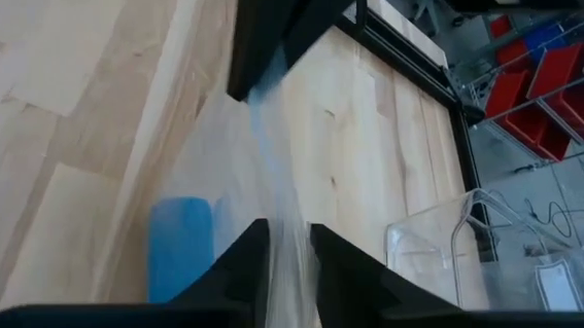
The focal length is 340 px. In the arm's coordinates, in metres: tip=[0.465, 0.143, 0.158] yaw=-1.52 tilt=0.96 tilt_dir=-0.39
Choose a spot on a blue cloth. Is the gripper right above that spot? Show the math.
Blue cloth: pixel (169, 271)
Spot straight below the gripper: (159, 292)
Offset right in the picture ≈ 0.003 m
Offset up in the picture ≈ 0.013 m
Picture right, in the arm's axes = (cos(yaw), sin(yaw)) = (cos(-1.52), sin(-1.52)) = (0.051, -0.999)
Picture up, in the arm's axes = (-sin(yaw), cos(yaw)) = (0.999, 0.051)
Move = offset right × picture right + offset up × picture up = 0.003 × (0.051, -0.999) + 0.013 × (0.999, 0.051) = (0.013, -0.002) m
Target = tip + move = (0.465, 0.143) + (0.013, -0.002) = (0.478, 0.141) m
Length of the move = √(0.013² + (-0.002)²) = 0.013 m
Lined up (within 0.02 m)? 0.013 < 0.02, so yes
